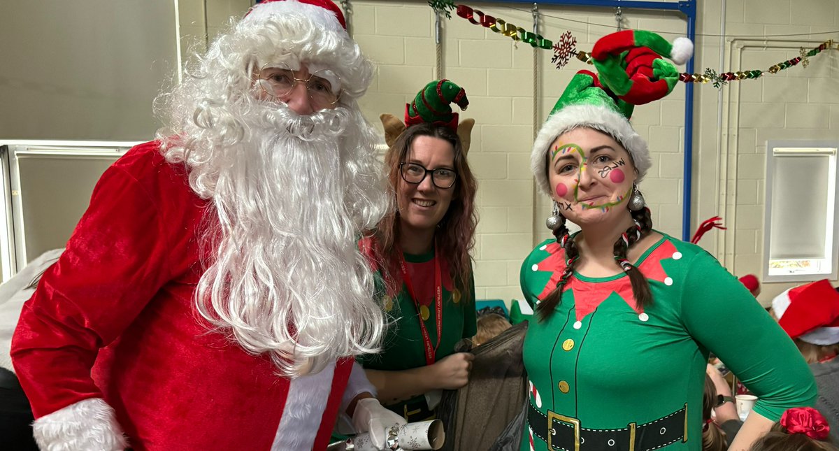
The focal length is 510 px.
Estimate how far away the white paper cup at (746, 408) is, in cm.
217.8
